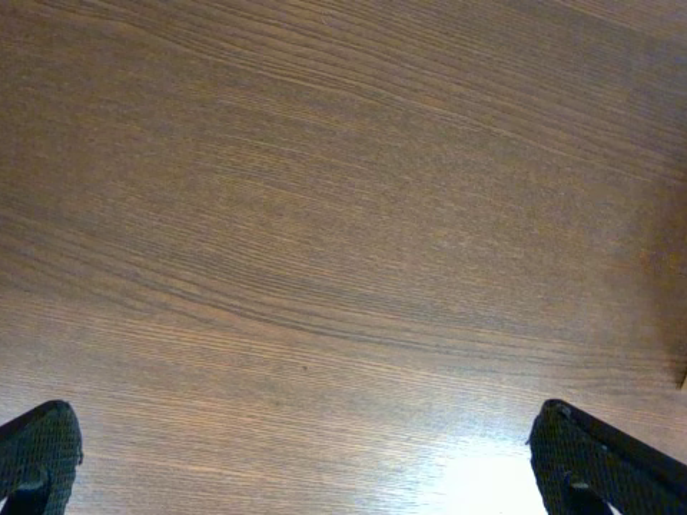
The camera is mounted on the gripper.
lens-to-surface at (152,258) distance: 291 mm
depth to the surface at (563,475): 88 mm
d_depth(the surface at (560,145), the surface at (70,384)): 69 mm
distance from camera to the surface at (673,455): 401 mm
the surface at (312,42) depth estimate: 305 mm
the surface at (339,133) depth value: 314 mm
